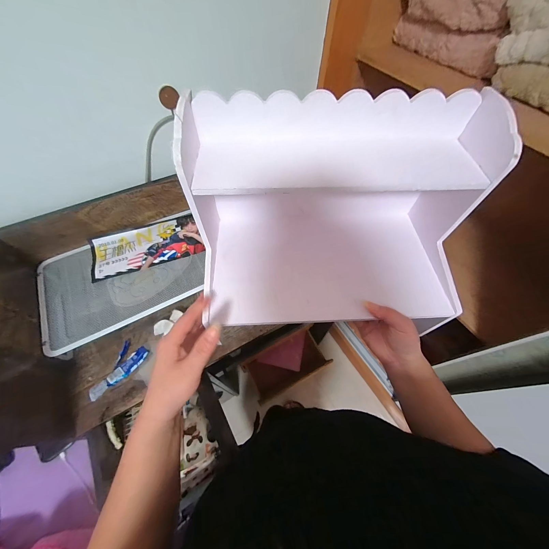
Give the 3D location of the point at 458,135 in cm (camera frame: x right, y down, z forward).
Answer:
(24.6, -18.5, 31.3)

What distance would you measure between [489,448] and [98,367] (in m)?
0.748

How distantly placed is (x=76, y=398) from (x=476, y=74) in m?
1.205

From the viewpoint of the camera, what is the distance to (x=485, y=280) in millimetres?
821

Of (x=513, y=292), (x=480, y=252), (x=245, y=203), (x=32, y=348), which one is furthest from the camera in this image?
(x=480, y=252)

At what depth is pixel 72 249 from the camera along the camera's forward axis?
24.50 inches

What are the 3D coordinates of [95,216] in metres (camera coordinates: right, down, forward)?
(-0.450, -0.147, 0.588)

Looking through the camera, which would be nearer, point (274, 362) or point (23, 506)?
point (23, 506)

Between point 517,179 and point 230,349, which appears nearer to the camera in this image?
point 230,349

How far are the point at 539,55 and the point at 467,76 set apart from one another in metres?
0.144

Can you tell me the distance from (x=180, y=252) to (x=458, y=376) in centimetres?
90.1

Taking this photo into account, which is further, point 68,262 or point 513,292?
point 513,292

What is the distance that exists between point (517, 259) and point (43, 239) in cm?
131.7

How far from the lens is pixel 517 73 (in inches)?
19.01

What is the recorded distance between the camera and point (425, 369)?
32.3 centimetres

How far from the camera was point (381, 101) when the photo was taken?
28.1 cm

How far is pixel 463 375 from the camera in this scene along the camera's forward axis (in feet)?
2.295

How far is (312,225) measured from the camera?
1.386ft

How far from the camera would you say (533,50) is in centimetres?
47.2

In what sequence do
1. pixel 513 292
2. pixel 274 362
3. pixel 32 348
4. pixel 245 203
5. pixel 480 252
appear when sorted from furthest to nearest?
pixel 274 362, pixel 480 252, pixel 513 292, pixel 32 348, pixel 245 203

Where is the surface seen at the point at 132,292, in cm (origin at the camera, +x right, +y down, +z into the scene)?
(-40.4, 5.2, 66.7)

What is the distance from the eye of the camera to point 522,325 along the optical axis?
0.729 metres

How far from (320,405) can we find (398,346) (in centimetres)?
102.5
